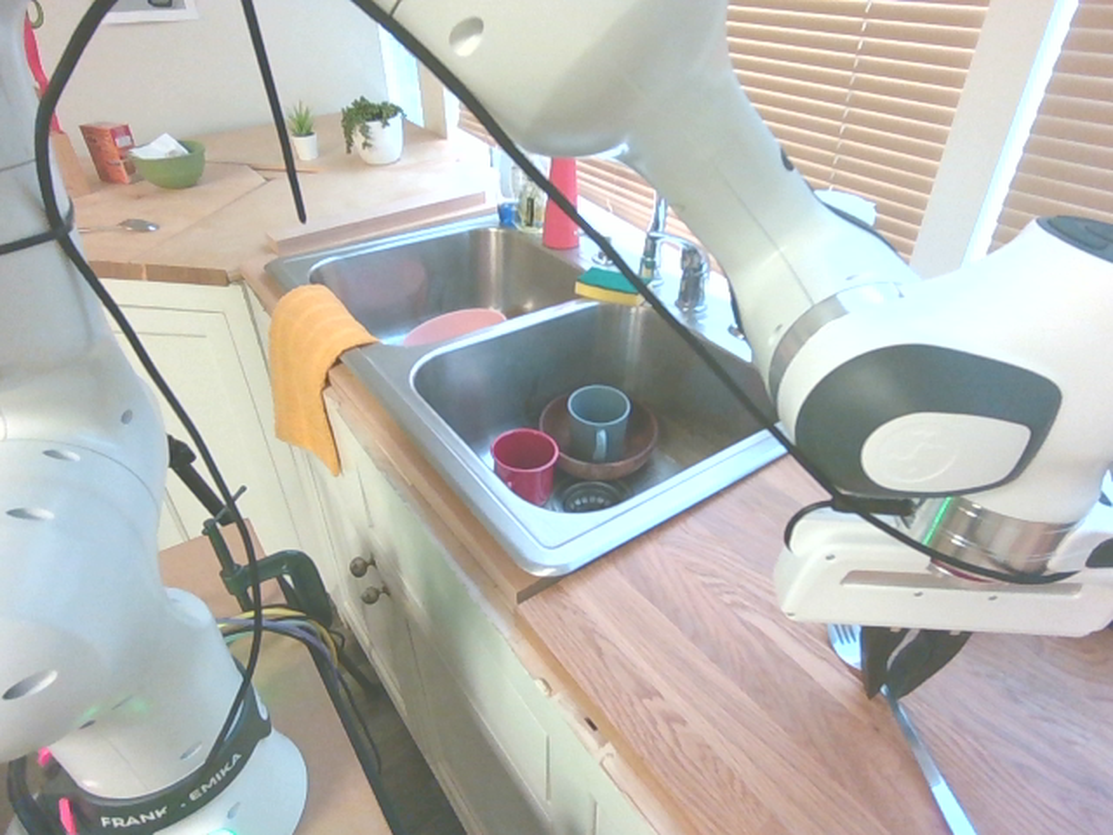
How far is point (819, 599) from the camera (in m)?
0.419
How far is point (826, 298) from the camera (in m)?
0.327
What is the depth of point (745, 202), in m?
0.356
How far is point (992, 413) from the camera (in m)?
0.281
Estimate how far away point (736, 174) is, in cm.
34.5
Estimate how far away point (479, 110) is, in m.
0.237
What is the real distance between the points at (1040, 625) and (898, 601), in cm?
9.0
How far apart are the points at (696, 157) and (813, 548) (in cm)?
22.7
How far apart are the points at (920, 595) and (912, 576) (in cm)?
1.6
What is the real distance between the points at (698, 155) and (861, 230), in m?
0.108
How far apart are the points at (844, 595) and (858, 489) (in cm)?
13.0
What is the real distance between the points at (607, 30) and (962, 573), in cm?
34.3
